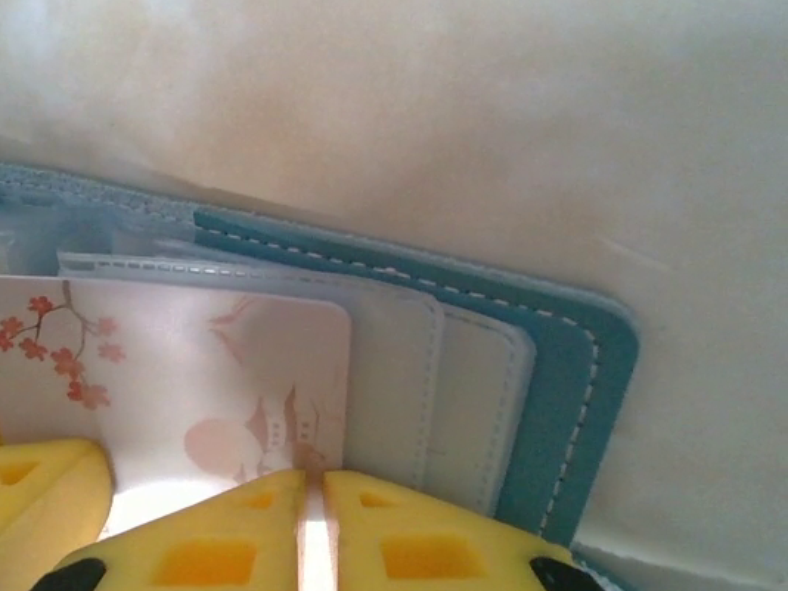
### Which side would I find the pale pink blossom-printed card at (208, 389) on relative to my fingers, left or right?
Relative to the gripper, the pale pink blossom-printed card is on the left.

### How far is the fingertip position from the wallet?
From the end effector fingertips to the wallet it is 3.7 centimeters.

### How far is the pale pink blossom-printed card displaced vertically from the end effector's aim, in the end effector frame?
Aligning the fingers with the pale pink blossom-printed card, as seen in the wrist camera, takes a vertical move of 2.0 centimeters up.

